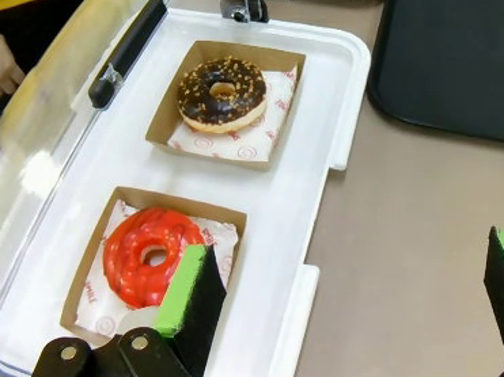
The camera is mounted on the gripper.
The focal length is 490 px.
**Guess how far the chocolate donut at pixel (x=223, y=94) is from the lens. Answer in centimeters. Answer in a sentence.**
Along the camera's viewing axis, the chocolate donut at pixel (x=223, y=94) is 49.2 cm out.

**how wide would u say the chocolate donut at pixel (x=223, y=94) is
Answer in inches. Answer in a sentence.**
For the chocolate donut at pixel (x=223, y=94), the width is 3.7 in.

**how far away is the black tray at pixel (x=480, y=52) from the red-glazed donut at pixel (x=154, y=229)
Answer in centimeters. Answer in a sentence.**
Going straight from the red-glazed donut at pixel (x=154, y=229) to the black tray at pixel (x=480, y=52) covers 42.4 cm.

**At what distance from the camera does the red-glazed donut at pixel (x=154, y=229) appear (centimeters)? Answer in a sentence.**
In camera coordinates, the red-glazed donut at pixel (x=154, y=229) has a depth of 39.5 cm.

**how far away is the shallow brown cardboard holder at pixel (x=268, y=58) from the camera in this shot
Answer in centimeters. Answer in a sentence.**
The camera is separated from the shallow brown cardboard holder at pixel (x=268, y=58) by 54.0 cm.

